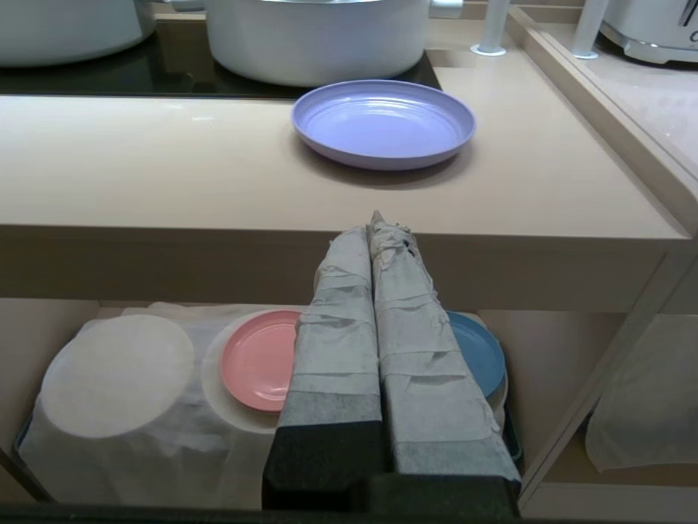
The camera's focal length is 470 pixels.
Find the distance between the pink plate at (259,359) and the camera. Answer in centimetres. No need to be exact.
77 centimetres
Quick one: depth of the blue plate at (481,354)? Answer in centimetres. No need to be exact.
78 centimetres
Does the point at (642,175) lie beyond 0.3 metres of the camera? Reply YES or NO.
YES
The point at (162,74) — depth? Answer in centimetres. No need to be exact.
62 centimetres
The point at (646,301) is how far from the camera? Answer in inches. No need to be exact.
18 inches
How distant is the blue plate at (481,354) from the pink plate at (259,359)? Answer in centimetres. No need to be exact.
37 centimetres
